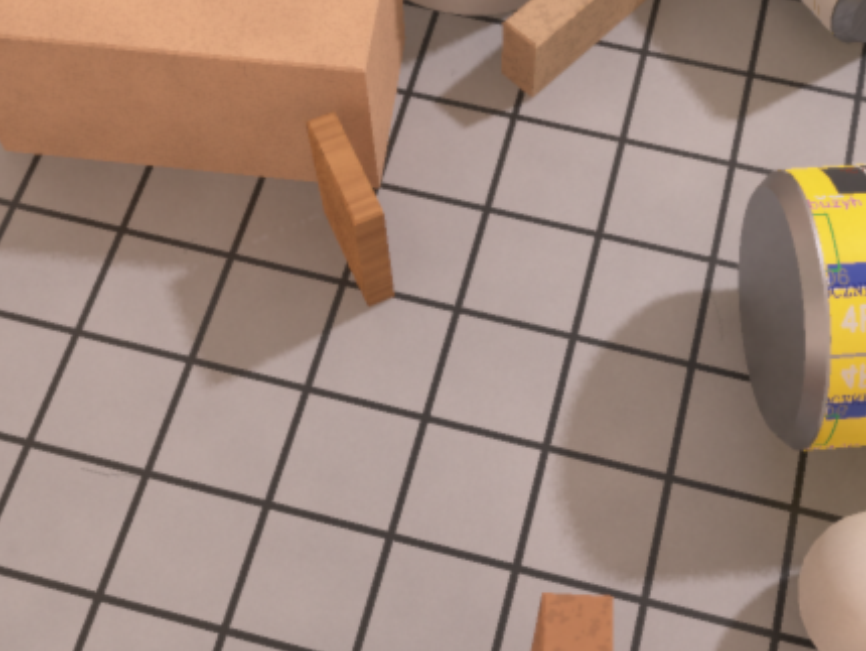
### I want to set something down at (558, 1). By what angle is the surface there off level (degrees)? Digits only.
0

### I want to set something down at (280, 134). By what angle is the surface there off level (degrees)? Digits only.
90

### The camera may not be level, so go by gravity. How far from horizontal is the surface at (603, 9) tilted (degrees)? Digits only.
90

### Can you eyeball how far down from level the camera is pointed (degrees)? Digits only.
65

